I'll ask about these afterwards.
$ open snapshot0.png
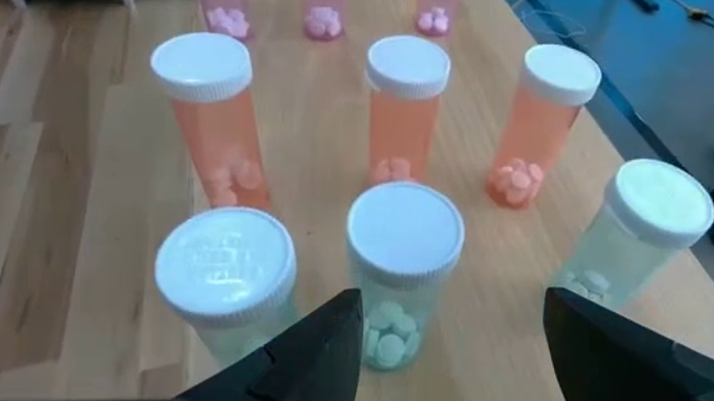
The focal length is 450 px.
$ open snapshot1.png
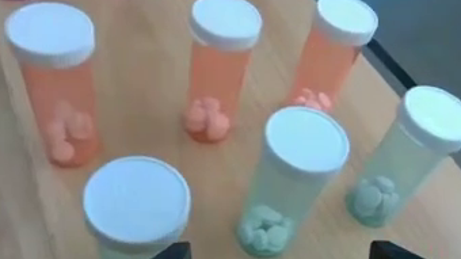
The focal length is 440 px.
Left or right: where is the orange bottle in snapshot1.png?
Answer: Left.
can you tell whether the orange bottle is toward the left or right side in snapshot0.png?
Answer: Right.
